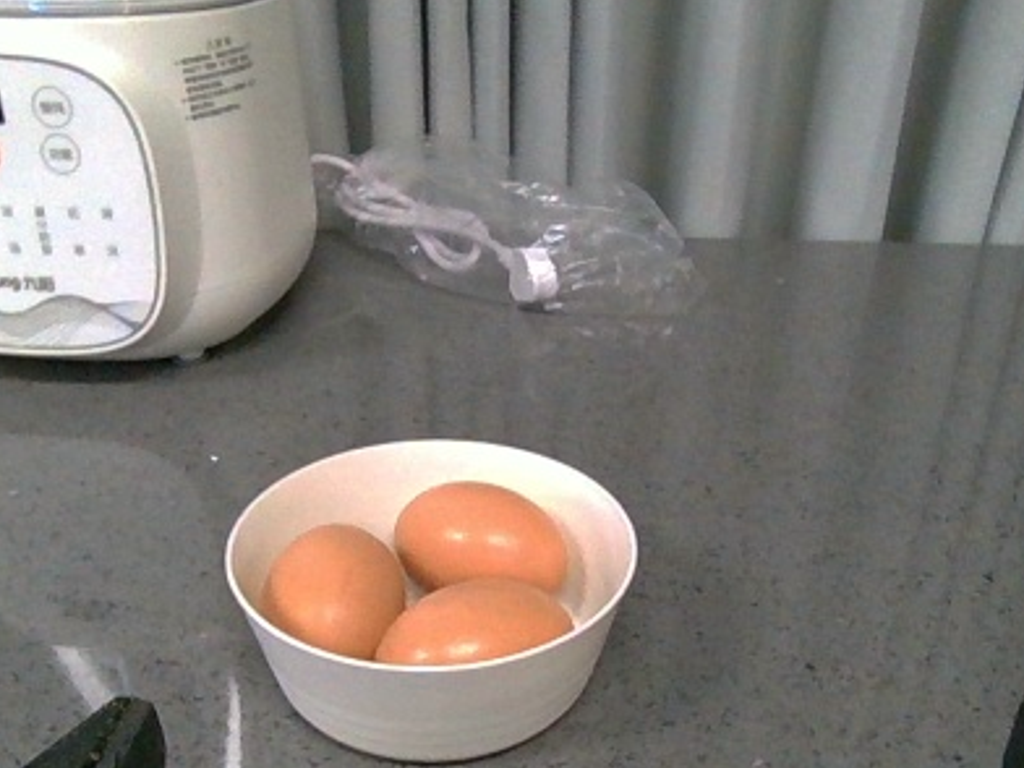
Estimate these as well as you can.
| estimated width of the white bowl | 10.9 cm |
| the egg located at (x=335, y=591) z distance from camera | 29.6 cm |
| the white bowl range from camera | 27.2 cm |
